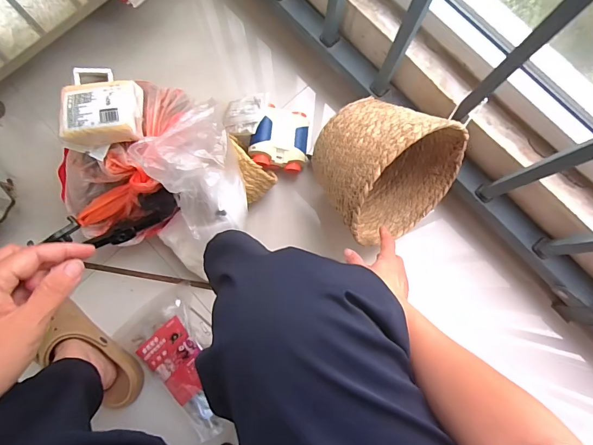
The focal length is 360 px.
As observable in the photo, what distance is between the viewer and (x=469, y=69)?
552 mm

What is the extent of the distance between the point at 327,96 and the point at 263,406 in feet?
2.122

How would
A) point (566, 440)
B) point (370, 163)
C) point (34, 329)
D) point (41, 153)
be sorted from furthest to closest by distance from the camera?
point (41, 153)
point (370, 163)
point (566, 440)
point (34, 329)

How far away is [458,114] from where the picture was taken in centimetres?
50.5

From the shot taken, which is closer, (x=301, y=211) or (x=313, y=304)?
(x=313, y=304)

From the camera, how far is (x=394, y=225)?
0.632m

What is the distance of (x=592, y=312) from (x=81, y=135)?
0.857m

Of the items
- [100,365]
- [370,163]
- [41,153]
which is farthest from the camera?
[41,153]

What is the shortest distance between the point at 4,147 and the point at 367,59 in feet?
2.393

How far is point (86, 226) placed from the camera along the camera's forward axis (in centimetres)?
61.8

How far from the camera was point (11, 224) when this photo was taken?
0.692 meters

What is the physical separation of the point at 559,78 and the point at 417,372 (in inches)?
22.46

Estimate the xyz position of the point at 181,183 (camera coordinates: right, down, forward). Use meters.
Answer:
(-0.159, -0.054, 0.504)

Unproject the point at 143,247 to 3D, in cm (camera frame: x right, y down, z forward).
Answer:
(-28.0, 4.5, 66.5)

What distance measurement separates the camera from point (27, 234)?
0.732 metres

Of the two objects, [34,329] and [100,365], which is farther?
[100,365]

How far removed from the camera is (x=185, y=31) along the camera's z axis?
0.825 metres

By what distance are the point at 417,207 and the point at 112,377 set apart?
1.978 feet

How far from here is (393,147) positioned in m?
0.474

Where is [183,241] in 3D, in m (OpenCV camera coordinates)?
(-0.189, 0.031, 0.612)

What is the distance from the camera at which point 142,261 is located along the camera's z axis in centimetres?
67.2

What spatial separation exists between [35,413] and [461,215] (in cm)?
68.6
